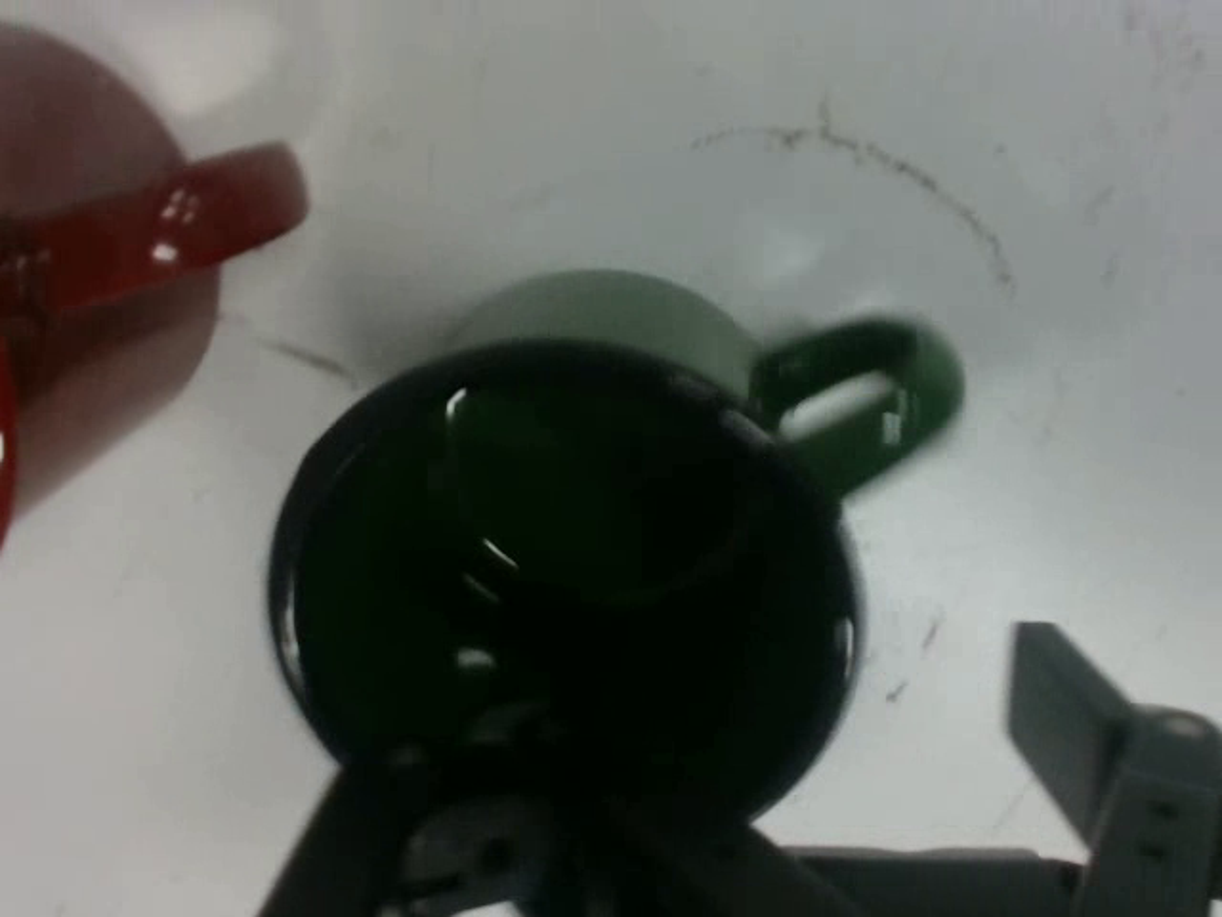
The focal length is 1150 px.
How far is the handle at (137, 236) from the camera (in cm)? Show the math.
Real span ≈ 4.5 cm
Opposite edges: (35, 271), (303, 181)
Span in the image = √((303 - 35)² + (271 - 181)²) = 283 px
Distance = focal length × real span / span in the image = 1150 × 4.5 / 283 = 18.3 cm
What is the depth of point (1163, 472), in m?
0.239
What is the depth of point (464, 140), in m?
0.227
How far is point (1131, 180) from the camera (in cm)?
21.8
